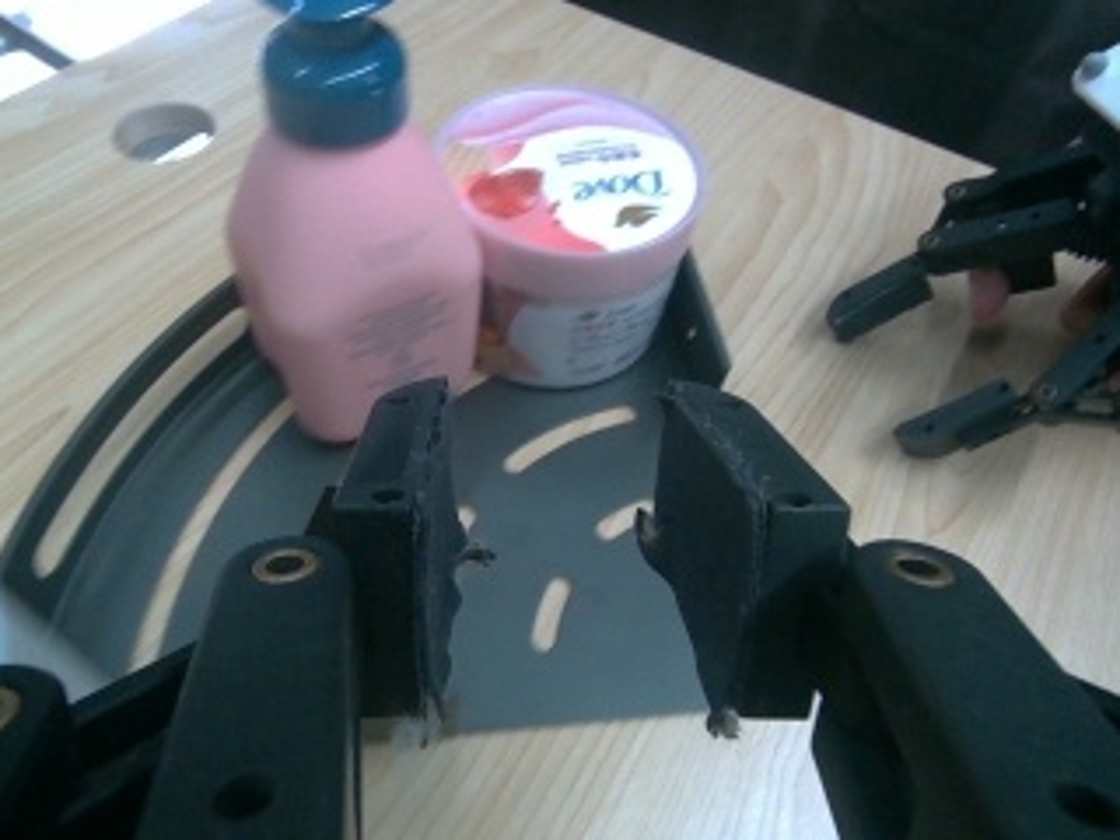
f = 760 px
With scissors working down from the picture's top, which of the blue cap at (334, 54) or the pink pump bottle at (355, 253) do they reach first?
the blue cap
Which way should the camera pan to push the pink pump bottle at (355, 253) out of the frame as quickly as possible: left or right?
right
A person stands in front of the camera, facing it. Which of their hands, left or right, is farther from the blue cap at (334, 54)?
left
